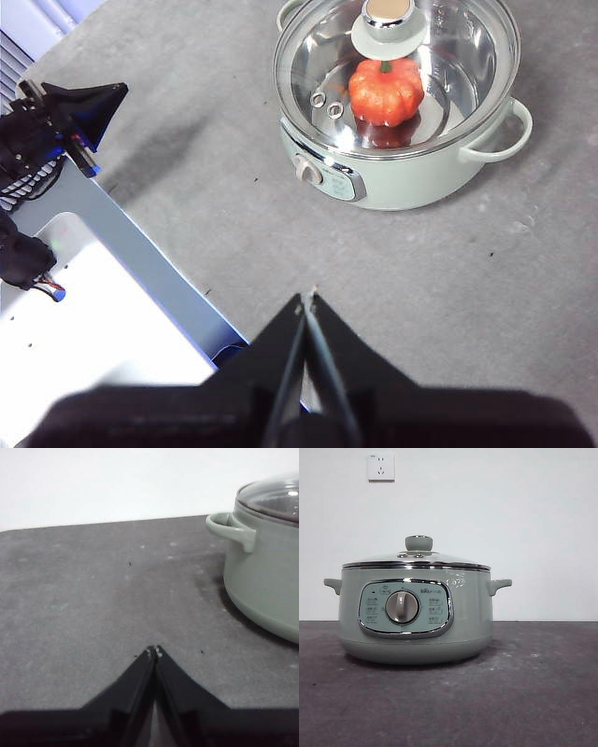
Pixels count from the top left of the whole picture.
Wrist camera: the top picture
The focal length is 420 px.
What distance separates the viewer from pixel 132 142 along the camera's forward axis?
2.038 feet

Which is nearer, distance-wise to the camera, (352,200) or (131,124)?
(352,200)

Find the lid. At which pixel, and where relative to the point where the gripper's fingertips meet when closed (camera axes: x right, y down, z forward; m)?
(459, 57), offset (0.170, -0.211, 0.338)

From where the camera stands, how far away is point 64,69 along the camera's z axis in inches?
27.89

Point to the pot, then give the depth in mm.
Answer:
(403, 176), 401 mm

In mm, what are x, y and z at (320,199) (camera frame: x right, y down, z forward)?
(18, -28, 528)

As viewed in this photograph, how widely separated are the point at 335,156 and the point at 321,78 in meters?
0.168

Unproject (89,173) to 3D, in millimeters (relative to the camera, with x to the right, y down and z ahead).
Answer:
(-261, -58, 508)

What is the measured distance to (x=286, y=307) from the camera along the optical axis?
0.382ft

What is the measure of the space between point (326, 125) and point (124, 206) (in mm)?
298

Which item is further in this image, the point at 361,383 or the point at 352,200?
the point at 352,200

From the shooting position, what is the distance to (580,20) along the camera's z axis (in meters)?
0.550

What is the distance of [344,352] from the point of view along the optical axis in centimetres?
9.1

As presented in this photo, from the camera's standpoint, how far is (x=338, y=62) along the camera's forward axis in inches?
20.49

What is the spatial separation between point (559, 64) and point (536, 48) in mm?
37

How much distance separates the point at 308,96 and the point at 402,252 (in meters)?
0.211

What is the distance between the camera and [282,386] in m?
0.083

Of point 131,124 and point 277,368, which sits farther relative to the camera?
point 131,124

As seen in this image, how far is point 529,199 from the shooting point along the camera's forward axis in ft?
1.562

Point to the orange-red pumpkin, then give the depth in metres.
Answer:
[385, 93], 0.443 metres
